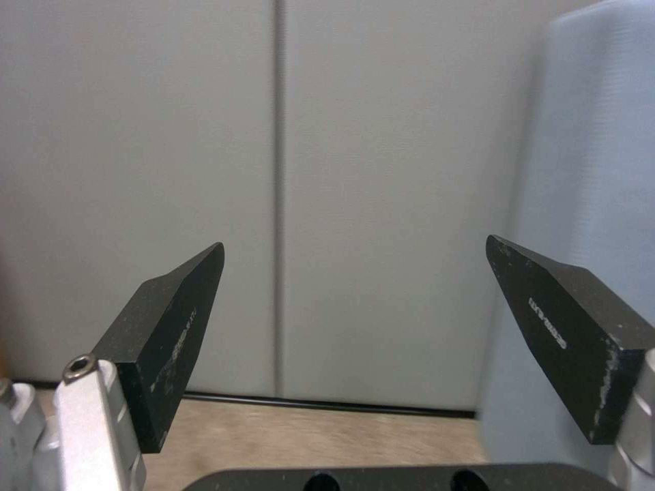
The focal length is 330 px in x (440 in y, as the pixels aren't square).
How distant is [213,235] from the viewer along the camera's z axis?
1.553 ft

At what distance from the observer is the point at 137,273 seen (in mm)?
500
